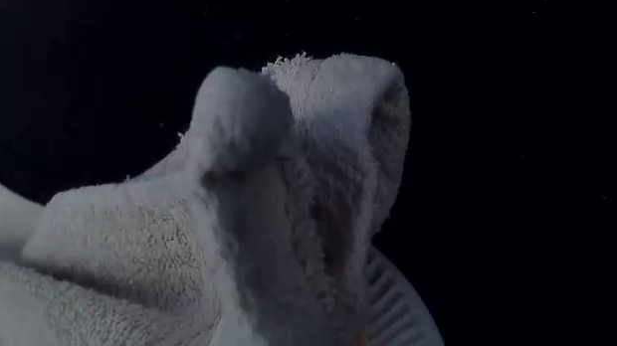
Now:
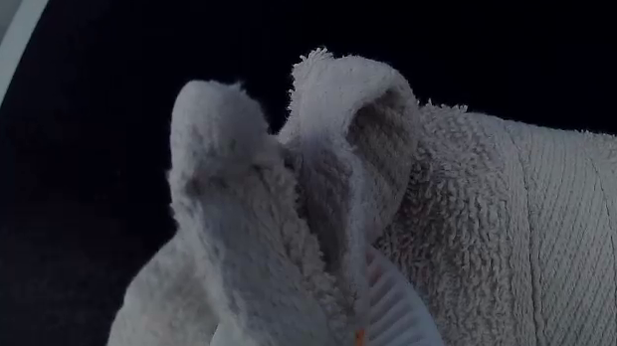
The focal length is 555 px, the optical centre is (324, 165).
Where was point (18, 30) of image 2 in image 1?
out of view
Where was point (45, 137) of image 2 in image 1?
out of view
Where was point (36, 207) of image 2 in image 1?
out of view
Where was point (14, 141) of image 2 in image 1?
out of view
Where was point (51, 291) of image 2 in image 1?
out of view
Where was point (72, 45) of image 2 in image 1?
out of view
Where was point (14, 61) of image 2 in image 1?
out of view
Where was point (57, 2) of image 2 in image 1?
out of view
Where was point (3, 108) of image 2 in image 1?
out of view
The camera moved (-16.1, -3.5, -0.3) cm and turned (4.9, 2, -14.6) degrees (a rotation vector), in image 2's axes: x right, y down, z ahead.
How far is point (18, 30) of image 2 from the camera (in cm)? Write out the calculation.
In image 1: out of view, so can't triangulate
Depth ~ 65.9 cm
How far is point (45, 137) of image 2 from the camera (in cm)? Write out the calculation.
In image 1: out of view, so can't triangulate
Depth ~ 42.2 cm
